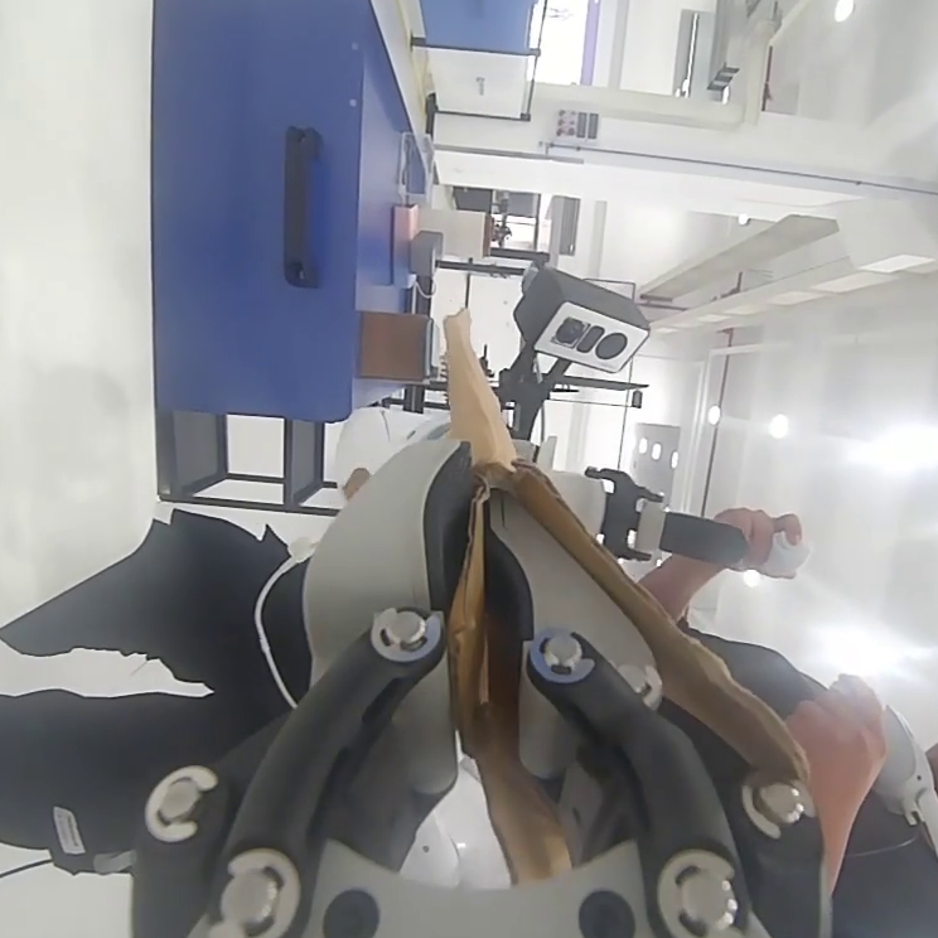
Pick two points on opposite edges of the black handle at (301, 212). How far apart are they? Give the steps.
Actual span ≈ 14.1 cm
Opposite edges: (300, 286), (303, 127)
Span in the image = √((303 − 300)² + (286 − 127)²) = 159 px
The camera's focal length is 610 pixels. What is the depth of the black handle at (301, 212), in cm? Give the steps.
Depth = focal length × actual span / span in the image = 610 × 14.1 / 159 = 54.1 cm
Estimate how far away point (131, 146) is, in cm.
45.2
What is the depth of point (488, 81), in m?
5.354
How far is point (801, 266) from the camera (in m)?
6.413
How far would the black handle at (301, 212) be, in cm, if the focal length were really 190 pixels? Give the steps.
Depth = focal length × actual span / span in the image = 190 × 14.1 / 159 = 16.8 cm
